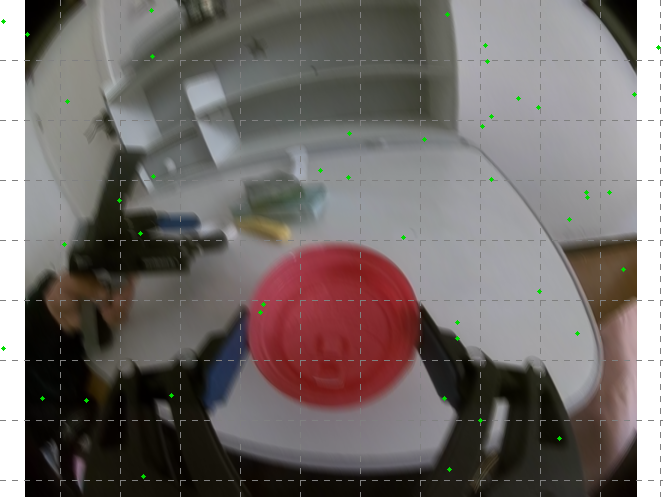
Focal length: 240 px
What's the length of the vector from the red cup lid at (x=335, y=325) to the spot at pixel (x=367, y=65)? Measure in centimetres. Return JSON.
{"estimate_cm": 52.0}
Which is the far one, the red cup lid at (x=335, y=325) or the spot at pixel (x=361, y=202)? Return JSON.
{"estimate": "spot at pixel (x=361, y=202)"}
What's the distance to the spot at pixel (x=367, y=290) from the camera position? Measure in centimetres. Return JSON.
{"estimate_cm": 11.2}
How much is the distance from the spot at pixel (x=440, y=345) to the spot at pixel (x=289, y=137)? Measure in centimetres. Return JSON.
{"estimate_cm": 48.1}
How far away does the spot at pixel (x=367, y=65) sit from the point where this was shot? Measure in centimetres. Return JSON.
{"estimate_cm": 38.6}
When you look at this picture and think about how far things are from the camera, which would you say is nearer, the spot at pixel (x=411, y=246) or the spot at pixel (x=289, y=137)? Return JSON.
{"estimate": "spot at pixel (x=411, y=246)"}
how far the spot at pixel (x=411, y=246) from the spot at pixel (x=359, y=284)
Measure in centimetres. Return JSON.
{"estimate_cm": 10.1}
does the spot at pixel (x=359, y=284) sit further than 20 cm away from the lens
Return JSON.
{"estimate": false}
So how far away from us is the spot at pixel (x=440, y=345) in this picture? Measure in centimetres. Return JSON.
{"estimate_cm": 7.7}
